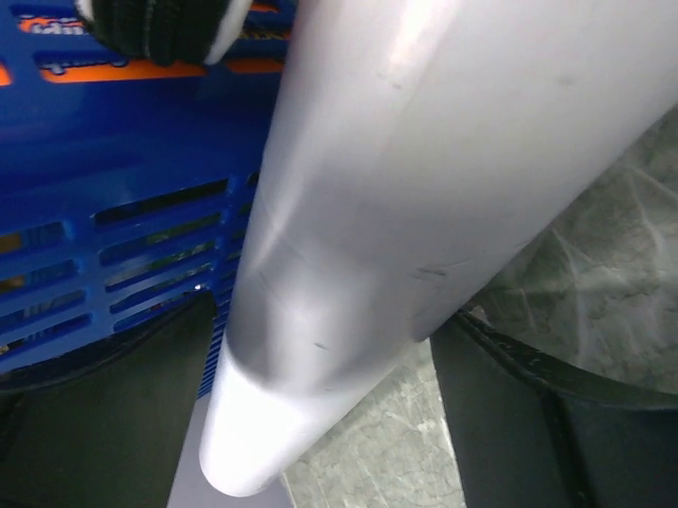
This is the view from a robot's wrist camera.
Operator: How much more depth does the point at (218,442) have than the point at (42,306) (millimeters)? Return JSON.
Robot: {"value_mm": 95}
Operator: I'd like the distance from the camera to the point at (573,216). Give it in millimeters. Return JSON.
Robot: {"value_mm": 105}
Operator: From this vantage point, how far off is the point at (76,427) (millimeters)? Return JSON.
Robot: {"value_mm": 74}
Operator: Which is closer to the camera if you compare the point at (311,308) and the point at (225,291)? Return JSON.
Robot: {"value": "point at (311,308)"}
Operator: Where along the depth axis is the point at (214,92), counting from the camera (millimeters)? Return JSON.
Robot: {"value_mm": 105}
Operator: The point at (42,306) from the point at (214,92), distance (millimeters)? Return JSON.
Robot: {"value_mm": 74}
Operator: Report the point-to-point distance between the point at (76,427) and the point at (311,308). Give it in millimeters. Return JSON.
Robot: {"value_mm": 52}
